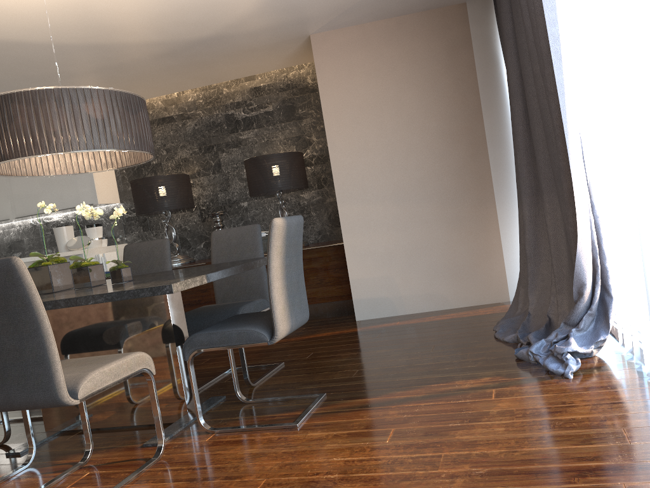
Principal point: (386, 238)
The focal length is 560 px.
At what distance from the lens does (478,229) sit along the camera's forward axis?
15.4 feet

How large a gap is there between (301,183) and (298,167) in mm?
164

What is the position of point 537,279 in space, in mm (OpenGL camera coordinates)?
(984, -266, -3641)

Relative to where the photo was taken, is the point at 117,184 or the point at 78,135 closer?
the point at 78,135

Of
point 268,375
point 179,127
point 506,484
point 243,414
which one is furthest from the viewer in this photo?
point 179,127

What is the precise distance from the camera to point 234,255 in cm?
375

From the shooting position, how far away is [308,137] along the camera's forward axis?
5870 millimetres

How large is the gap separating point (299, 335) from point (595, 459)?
3156mm

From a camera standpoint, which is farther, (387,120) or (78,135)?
(387,120)

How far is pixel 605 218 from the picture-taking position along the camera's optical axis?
9.35 feet

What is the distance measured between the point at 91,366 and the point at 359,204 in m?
2.89

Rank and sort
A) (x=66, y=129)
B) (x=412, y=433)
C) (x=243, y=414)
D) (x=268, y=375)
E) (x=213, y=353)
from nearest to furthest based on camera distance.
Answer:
(x=412, y=433), (x=66, y=129), (x=243, y=414), (x=268, y=375), (x=213, y=353)

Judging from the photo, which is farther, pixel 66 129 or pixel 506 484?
pixel 66 129

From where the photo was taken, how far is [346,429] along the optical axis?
2.44 meters

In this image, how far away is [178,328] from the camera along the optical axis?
2863 mm

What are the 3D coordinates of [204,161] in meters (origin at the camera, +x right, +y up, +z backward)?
(-2.00, 0.84, -6.15)

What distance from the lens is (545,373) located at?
9.11 ft

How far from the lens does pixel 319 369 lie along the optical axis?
3.50 metres

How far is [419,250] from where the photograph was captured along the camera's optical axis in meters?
4.79

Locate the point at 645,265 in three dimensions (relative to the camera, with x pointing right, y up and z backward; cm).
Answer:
(111, -12, -241)

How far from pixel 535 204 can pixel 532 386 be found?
1.41 meters

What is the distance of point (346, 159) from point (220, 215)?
175cm

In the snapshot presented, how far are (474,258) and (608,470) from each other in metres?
3.01
